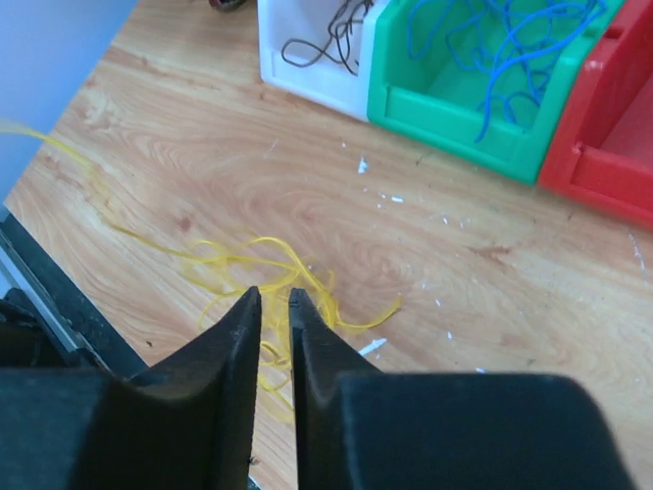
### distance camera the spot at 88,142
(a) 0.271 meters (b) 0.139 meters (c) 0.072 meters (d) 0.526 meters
d

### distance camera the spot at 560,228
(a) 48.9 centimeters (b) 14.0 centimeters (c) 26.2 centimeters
c

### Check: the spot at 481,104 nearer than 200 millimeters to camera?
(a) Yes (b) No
b

